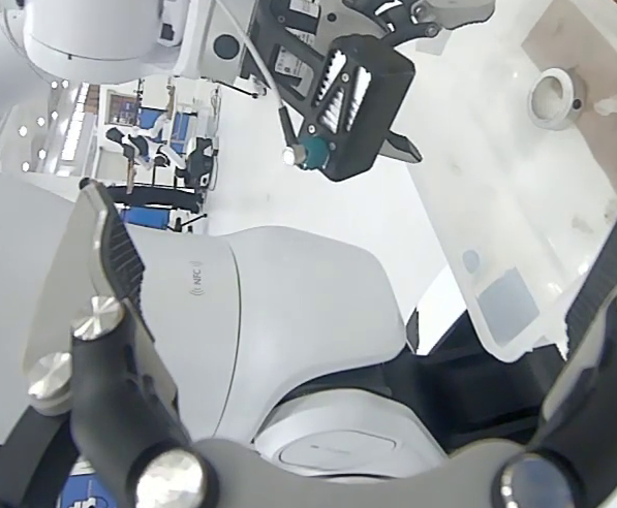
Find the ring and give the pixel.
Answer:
(557,97)

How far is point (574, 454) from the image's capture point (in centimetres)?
6.7

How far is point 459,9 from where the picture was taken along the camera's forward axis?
0.898ft

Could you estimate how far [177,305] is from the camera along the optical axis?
0.49 m

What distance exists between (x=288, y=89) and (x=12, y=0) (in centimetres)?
17.1

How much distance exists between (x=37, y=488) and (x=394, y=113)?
7.84 inches

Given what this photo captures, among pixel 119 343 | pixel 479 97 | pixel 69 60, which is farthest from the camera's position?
pixel 479 97

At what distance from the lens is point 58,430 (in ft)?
0.29

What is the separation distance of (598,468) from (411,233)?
5.547 feet

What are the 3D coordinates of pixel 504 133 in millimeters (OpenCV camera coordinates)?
(185, -109, 429)

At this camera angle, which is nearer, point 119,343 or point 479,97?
point 119,343

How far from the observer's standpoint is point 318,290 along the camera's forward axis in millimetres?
543

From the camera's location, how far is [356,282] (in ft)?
1.89

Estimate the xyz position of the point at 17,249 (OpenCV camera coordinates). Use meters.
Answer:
(-0.227, -0.004, 0.411)

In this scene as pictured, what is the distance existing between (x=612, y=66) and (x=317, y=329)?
355mm

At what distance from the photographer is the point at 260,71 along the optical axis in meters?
0.28

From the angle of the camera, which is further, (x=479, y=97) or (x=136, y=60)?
(x=479, y=97)

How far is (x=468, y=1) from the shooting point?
27.2 cm
